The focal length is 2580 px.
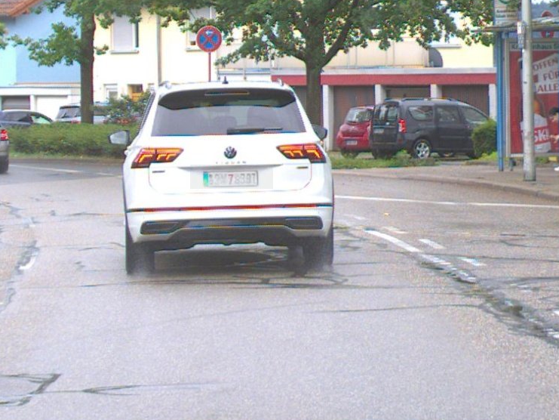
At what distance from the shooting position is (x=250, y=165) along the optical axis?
21244 mm

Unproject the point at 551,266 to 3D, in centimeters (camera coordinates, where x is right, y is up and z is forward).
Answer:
(231, -48, 2197)

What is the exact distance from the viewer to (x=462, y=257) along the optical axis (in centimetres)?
2340

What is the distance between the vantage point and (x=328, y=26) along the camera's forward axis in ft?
196

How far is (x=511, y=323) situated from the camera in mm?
16667

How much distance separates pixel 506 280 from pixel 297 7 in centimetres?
3524

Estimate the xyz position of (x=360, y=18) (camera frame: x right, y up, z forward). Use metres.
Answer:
(2.02, 4.77, 64.66)

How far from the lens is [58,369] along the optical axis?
48.6 ft

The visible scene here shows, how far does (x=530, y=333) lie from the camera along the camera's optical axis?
16.0 metres

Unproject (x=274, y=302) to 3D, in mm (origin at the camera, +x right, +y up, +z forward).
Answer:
(-31, -677, 19108)

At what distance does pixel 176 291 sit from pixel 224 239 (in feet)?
2.88

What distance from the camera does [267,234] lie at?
21.4 metres

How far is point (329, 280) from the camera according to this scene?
20.9 m

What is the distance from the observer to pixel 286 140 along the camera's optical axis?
21333 mm

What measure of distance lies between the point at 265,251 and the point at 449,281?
1786 mm
